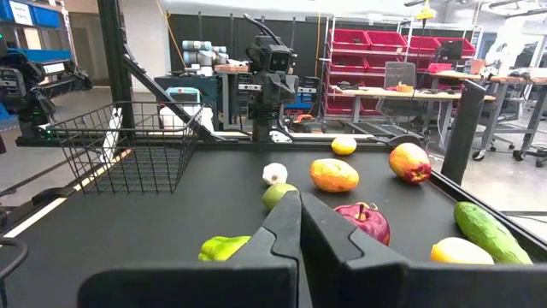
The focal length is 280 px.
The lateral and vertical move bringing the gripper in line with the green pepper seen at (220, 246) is 6.9 cm to the left and 13.8 cm down.
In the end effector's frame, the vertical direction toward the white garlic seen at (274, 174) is down.
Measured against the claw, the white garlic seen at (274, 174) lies left.
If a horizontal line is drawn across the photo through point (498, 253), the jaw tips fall above it.
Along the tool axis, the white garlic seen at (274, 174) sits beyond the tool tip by 38.7 cm.
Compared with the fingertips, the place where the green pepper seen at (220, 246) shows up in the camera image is lower.
